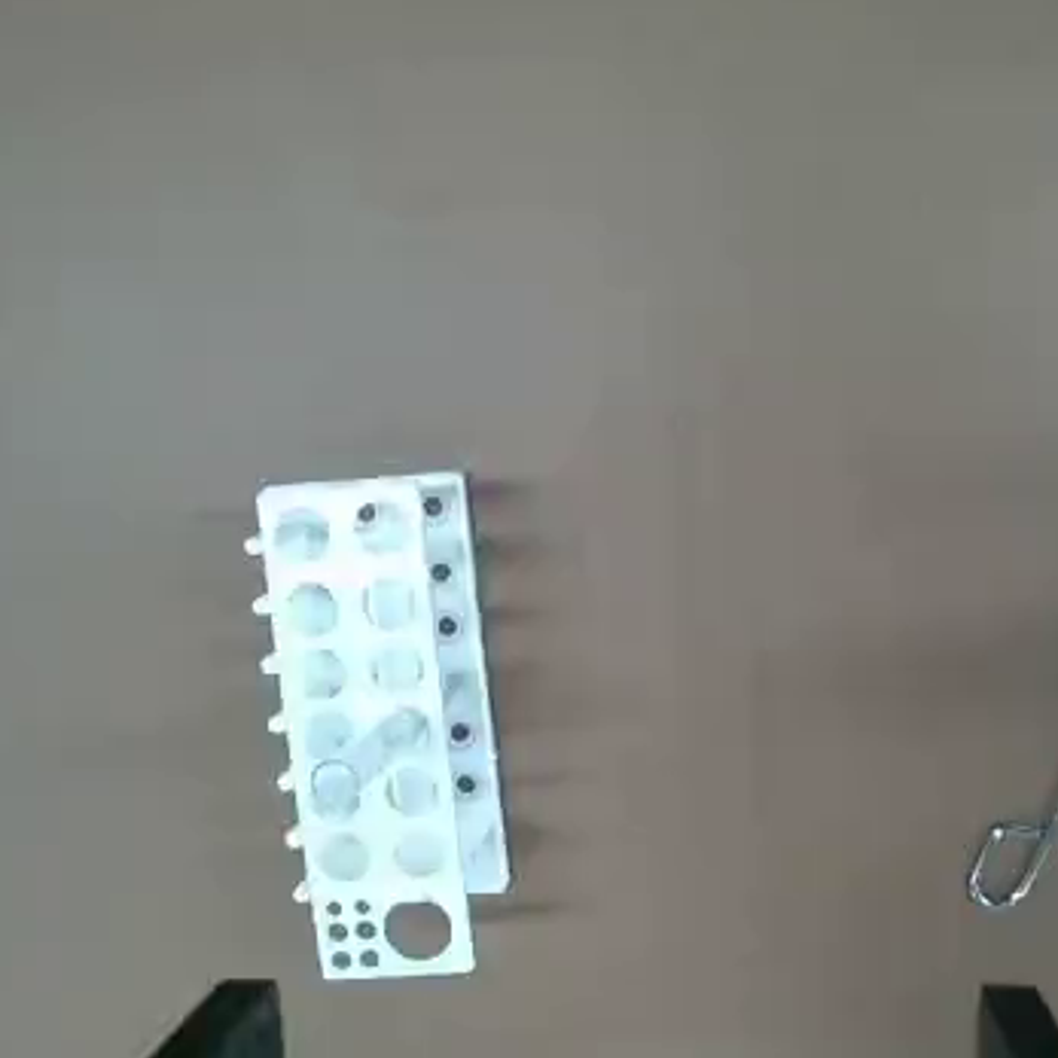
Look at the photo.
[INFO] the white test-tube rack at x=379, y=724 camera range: 20.3 in
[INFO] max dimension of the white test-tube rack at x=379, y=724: 8.8 in
